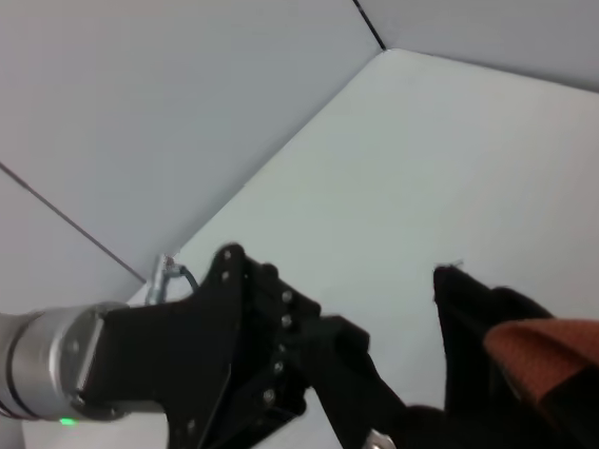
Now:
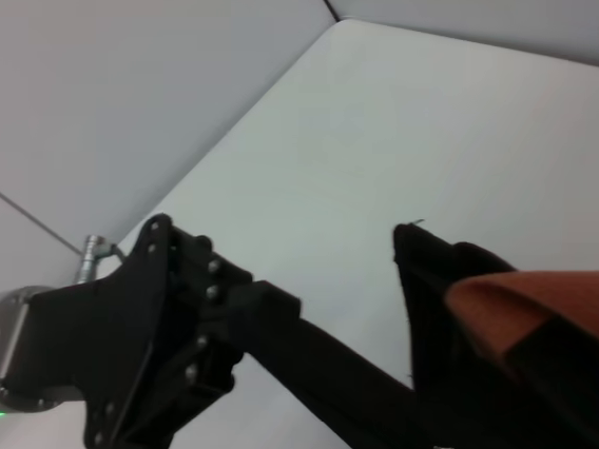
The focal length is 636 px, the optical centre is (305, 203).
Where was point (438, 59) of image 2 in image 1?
[485, 92]
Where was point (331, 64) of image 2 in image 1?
[377, 93]
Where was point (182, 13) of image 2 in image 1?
[235, 41]
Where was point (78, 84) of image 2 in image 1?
[133, 109]
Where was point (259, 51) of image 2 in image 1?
[307, 78]
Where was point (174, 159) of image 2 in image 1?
[221, 182]
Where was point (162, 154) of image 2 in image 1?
[210, 177]
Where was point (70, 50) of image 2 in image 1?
[127, 76]
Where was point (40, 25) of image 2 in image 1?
[101, 53]
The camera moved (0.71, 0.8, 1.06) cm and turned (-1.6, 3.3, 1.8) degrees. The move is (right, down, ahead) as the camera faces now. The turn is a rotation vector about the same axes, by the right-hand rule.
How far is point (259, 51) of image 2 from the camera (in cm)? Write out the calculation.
In image 1: (307, 78)
Lens distortion: small
Corrected for the turn = (307, 78) rotated by (1.6, -3.3, -1.8) degrees = (266, 60)
Shift in y = 60 - 51 = 9 px, too small to triangulate
Depth ≈ 75.9 cm
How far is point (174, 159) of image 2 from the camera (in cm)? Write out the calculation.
In image 1: (221, 182)
Lens distortion: small
Corrected for the turn = (221, 182) rotated by (1.6, -3.3, -1.8) degrees = (182, 167)
Shift in x = 182 - 174 = 8 px, too small to triangulate
Depth ≈ 74.7 cm
